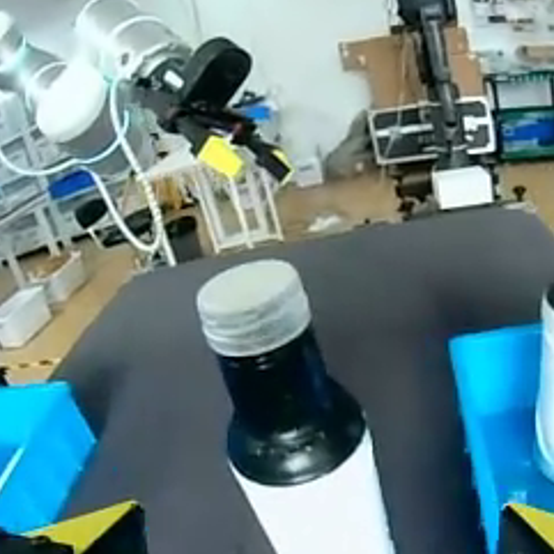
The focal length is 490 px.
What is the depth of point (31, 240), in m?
4.071
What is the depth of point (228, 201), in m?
3.327
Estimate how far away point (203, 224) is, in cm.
344.7
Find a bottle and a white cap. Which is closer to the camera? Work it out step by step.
Bottle: pixel (302, 454), depth ≈ 18.7 cm
White cap: pixel (256, 304), depth ≈ 16.2 cm
Compare the depths: 16.2 < 18.7
Answer: white cap
